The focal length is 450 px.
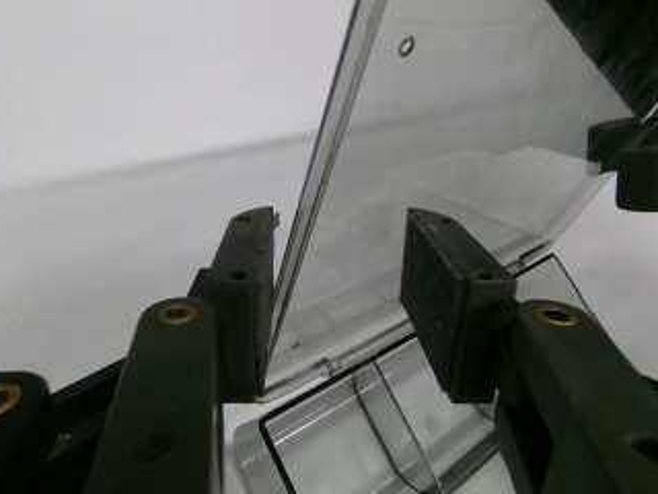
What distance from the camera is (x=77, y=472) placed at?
6.5 cm

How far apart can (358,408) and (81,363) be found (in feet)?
0.380

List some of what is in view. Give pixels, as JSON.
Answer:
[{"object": "lid", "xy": [451, 132]}]

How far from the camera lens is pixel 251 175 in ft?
0.752

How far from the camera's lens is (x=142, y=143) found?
20.9 cm

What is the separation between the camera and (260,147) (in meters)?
0.239

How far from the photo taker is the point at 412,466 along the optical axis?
0.200 meters

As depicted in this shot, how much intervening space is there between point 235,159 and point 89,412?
175 millimetres

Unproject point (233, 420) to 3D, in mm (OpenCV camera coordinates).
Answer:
(-38, 69, 175)

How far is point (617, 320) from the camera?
31.4 centimetres

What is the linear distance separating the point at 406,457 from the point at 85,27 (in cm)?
26.1

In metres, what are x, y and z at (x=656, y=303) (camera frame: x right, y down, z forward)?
(0.247, 0.043, 0.344)

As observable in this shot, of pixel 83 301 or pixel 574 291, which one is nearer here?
pixel 83 301

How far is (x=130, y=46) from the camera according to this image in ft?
0.753

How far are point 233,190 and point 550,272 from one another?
0.560 ft

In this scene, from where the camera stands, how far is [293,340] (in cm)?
14.2

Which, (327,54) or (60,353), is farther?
(327,54)
